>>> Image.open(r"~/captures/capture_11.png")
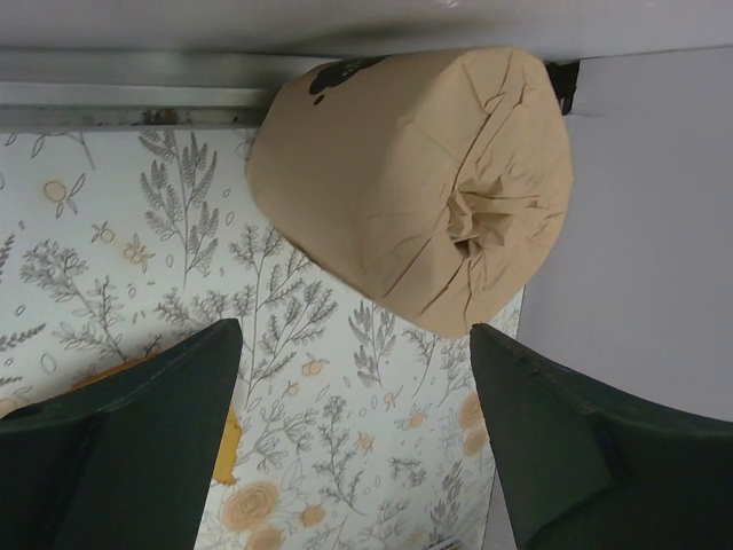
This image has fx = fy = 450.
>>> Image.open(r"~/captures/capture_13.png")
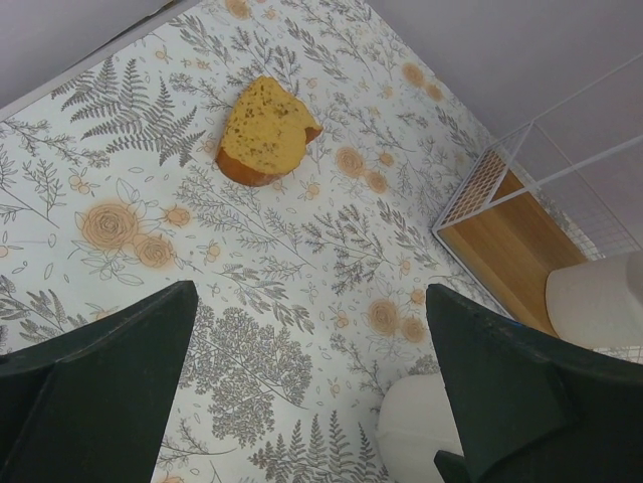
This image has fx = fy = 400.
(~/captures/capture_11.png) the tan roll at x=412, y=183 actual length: 151 mm
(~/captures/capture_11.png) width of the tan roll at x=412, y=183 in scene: 96 mm
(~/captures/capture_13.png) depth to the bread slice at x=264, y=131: 394 mm
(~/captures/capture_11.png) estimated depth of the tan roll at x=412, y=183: 150 mm
